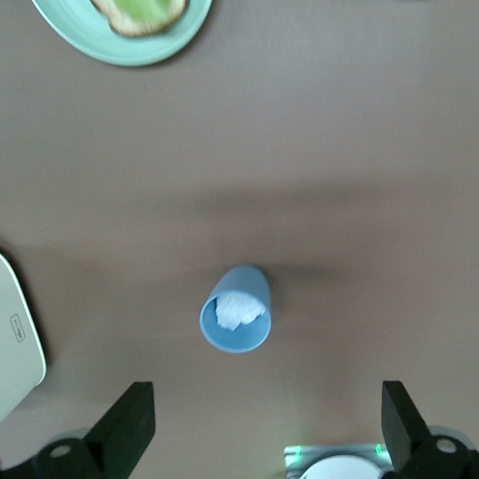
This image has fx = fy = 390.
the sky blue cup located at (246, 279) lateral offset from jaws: 4.6 cm to the left
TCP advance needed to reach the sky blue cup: 30.3 cm
